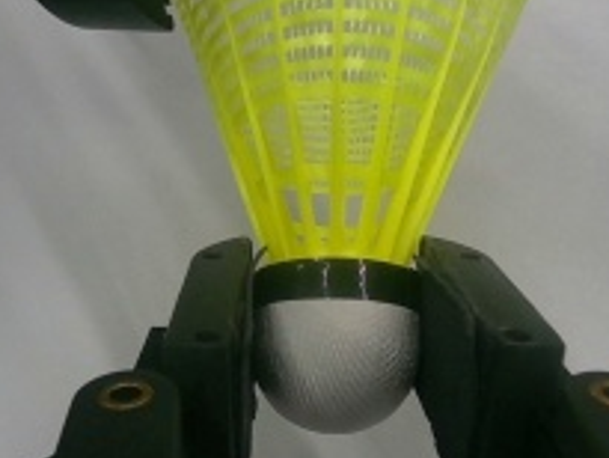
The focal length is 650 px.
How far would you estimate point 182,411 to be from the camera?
74mm

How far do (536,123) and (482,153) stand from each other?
0.02m

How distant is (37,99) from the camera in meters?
0.20

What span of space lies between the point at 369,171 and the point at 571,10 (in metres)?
0.17

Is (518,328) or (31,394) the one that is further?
(31,394)

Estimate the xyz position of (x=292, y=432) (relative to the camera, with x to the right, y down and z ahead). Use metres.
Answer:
(-0.003, 0.044, 0.136)

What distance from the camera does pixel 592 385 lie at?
73mm

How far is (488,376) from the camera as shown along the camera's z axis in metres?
0.07

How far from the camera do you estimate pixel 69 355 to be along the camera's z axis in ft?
0.48

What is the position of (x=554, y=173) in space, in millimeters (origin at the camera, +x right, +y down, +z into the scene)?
(69, -15, 183)

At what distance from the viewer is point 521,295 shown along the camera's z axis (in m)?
0.09

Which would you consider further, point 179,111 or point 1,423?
point 179,111

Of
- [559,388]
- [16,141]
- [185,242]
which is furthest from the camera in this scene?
[16,141]

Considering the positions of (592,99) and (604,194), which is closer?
(604,194)

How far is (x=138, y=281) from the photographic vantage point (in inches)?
6.32

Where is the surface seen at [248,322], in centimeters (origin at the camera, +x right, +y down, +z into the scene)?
(-0.8, 1.3, 8.9)

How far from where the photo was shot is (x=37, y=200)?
0.581 ft

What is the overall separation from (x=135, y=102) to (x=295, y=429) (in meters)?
0.12

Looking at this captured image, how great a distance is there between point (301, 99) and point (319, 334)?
0.04m

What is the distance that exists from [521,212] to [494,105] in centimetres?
4.2

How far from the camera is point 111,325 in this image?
0.15m

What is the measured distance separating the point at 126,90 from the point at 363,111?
0.13m

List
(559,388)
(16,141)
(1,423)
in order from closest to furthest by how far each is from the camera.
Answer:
(559,388) → (1,423) → (16,141)
